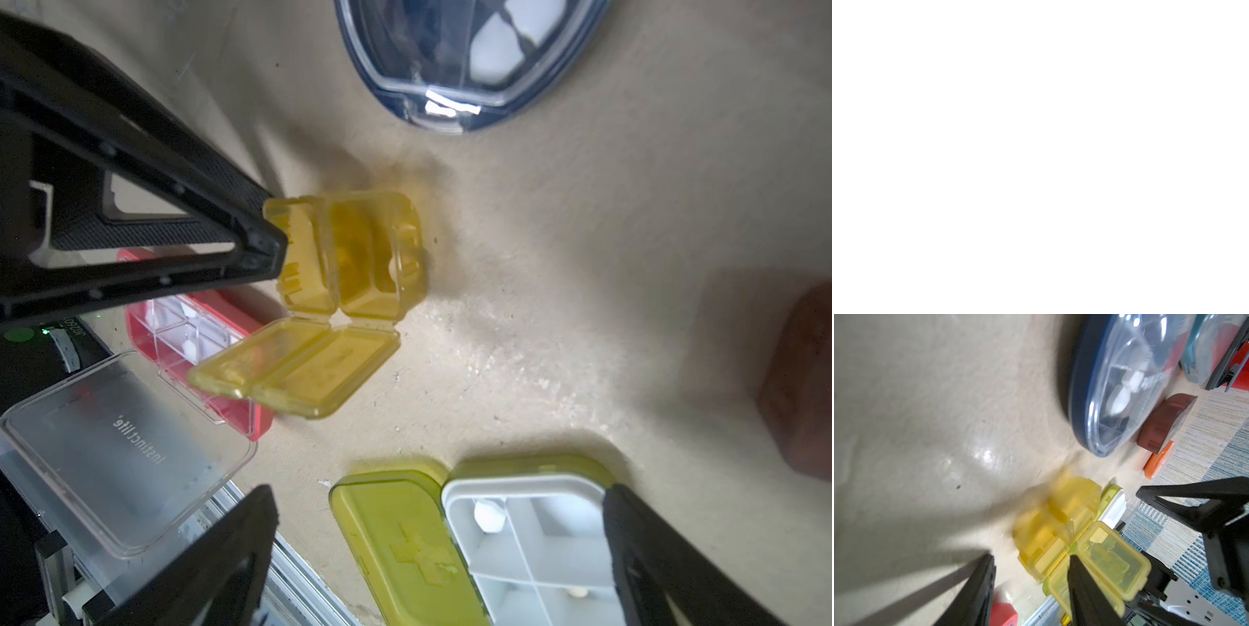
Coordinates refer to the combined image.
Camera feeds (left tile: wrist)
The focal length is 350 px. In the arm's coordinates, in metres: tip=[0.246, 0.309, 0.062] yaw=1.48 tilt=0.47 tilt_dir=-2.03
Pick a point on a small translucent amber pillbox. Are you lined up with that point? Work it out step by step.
Small translucent amber pillbox: at (346, 254)
Going straight down, the gripper lands at: (495, 412)
Gap right in the picture: about -0.048 m
Gap up in the picture: about 0.058 m
Picture right, in the arm's axes = (cos(yaw), sin(yaw)) = (cos(1.48), sin(1.48)) = (0.091, 0.996)
Picture up, in the arm's axes = (-sin(yaw), cos(yaw)) = (-0.996, 0.091)
Move = gap right * picture right + gap up * picture up = -0.048 * (0.091, 0.996) + 0.058 * (-0.996, 0.091) = (-0.062, -0.043) m
Goal = tip + move = (0.246, 0.309) + (-0.062, -0.043) = (0.184, 0.266) m
Distance to move = sqrt((-0.062)^2 + (-0.043)^2) = 0.075 m
Lined up (within 0.02 m)? 0.075 >= 0.02, so no
